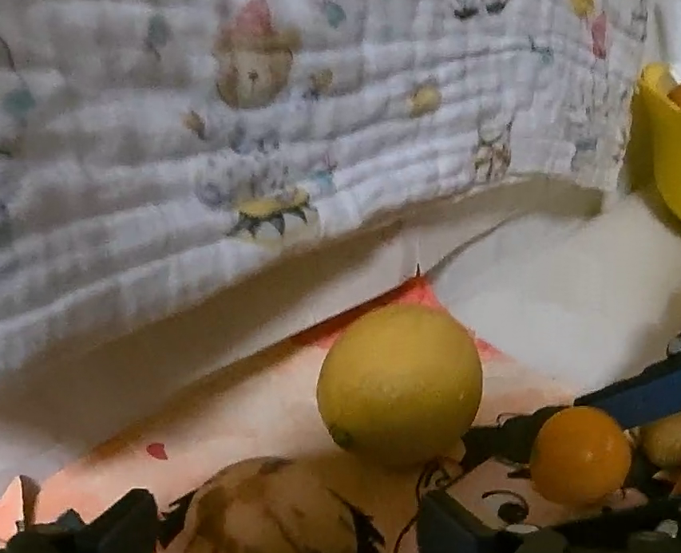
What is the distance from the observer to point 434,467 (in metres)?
0.206

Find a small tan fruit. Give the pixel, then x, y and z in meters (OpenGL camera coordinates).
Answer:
(674,436), at (0.124, -0.054, -0.187)

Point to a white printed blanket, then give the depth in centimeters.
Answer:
(138, 68), 13.0 centimeters

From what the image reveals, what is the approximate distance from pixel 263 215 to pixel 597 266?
23.9cm

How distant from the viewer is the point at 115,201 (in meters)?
0.125

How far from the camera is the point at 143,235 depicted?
5.26 inches

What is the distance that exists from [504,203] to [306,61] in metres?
0.165

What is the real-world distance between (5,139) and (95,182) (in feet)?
0.085

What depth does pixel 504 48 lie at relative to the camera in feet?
0.786

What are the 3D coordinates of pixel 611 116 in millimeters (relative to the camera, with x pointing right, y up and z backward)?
(160, 98, -315)

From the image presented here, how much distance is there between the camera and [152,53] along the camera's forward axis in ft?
0.435

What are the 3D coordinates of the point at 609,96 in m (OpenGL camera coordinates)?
(0.156, 0.108, -0.307)

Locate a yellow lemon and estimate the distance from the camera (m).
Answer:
[399,384], 0.186 m

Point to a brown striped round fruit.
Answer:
(270, 543)

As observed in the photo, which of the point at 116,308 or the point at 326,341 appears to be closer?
the point at 116,308

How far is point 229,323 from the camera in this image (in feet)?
0.638

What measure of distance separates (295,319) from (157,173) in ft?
0.310

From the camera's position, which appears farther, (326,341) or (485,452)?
(326,341)

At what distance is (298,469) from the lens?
0.154 m

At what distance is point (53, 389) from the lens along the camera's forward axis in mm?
152

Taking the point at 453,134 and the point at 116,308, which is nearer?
the point at 116,308
